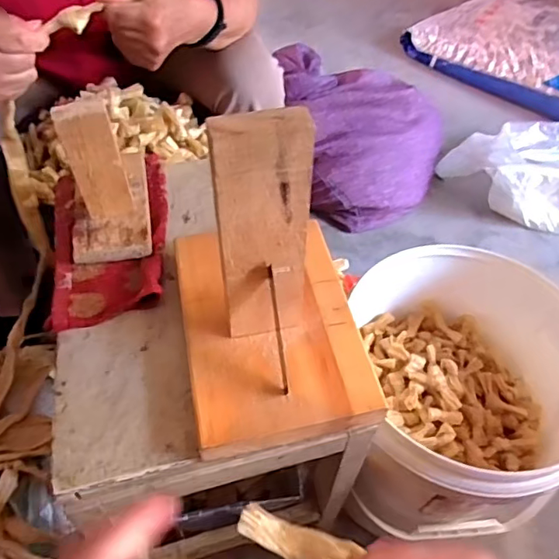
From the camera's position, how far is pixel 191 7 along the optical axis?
58.2 cm

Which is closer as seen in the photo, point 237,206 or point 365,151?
point 237,206

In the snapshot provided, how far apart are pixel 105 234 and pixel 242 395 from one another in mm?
221

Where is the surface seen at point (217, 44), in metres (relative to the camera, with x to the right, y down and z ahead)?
(-0.086, -0.323, 0.724)

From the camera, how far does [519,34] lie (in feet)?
4.95

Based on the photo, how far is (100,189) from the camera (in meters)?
0.49

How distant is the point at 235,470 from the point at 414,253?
39.9 cm

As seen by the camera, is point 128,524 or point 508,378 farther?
point 508,378

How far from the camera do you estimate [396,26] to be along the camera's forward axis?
1810 millimetres

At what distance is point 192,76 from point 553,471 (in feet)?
2.23

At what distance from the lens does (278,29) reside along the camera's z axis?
193.9cm

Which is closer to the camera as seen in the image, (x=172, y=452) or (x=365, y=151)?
(x=172, y=452)

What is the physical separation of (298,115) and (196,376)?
0.21 m

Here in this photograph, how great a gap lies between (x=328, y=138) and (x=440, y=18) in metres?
0.84

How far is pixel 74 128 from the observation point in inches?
17.13

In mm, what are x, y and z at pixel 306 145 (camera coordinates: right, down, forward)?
(15, -76, 298)

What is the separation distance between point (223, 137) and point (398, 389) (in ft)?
1.57

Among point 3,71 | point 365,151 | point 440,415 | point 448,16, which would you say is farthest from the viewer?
point 448,16

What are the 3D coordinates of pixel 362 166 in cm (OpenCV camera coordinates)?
(17.7, -23.9, 111.6)

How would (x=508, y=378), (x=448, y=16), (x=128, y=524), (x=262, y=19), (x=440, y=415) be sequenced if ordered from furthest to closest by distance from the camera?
(x=262, y=19) → (x=448, y=16) → (x=508, y=378) → (x=440, y=415) → (x=128, y=524)

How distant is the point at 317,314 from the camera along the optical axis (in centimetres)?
44.3

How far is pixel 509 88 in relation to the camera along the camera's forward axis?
1.51 meters

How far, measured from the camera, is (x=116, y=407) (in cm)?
41.1
